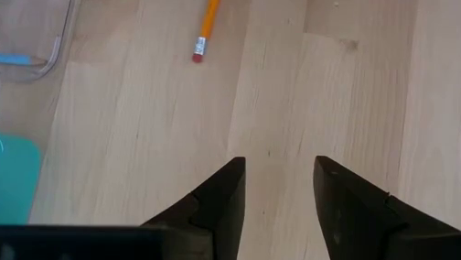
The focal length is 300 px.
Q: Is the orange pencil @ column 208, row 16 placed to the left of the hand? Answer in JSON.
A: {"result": true}
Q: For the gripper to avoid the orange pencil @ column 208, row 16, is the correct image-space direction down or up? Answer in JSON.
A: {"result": "down"}
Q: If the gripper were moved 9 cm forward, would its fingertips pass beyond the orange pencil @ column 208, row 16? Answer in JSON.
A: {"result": false}
